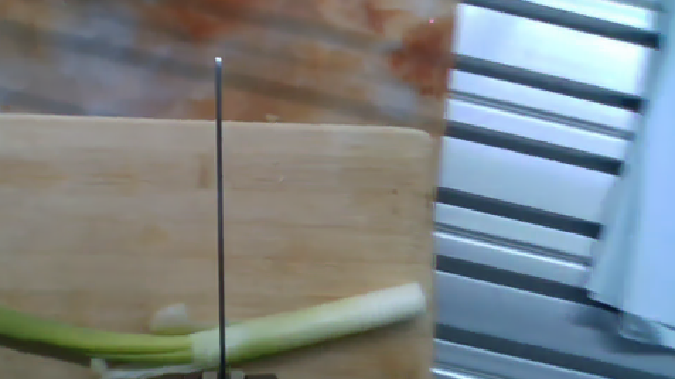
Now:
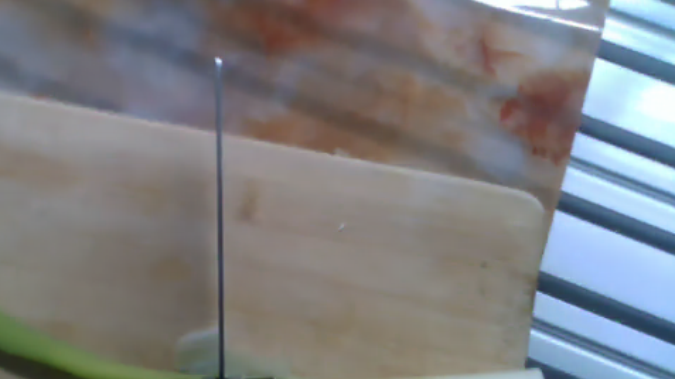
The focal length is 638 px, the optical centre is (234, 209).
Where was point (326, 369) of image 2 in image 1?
[283, 292]
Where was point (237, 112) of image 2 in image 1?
[179, 96]
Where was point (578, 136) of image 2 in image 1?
[453, 72]
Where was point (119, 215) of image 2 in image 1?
[99, 200]
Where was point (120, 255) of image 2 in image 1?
[107, 232]
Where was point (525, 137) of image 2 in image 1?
[414, 81]
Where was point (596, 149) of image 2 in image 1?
[471, 80]
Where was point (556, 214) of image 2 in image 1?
[445, 139]
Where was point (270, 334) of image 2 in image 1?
[236, 273]
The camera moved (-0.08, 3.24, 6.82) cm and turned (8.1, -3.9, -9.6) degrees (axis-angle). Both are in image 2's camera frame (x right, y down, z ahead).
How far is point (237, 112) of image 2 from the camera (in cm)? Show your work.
Match in image 1: (179, 96)
Lens distortion: small
With the camera's turn undone = (179, 96) rotated by (-8.1, 3.9, 9.6) degrees = (235, 183)
Parallax in y = 183 - 112 = 71 px
Pixels from centre = 183 - 209 = -26 px
Depth = (focal length * move down - pixels from centre * move ahead) / parallax = (638 * 3.24 - (-26) * 6.82) / 71 = (2067.12 - (-177.32)) / 71 = 2244.44 / 71 = 31.6 cm
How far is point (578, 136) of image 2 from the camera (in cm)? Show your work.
Match in image 1: (453, 72)
Lens distortion: small
With the camera's turn undone = (453, 72) rotated by (-8.1, 3.9, 9.6) degrees = (511, 204)
Parallax in y = 204 - 136 = 68 px
Pixels from centre = 204 - 209 = -5 px
Depth = (focal length * move down - pixels from centre * move ahead) / parallax = (638 * 3.24 - (-5) * 6.82) / 68 = (2067.12 - (-34.1)) / 68 = 2101.22 / 68 = 30.9 cm
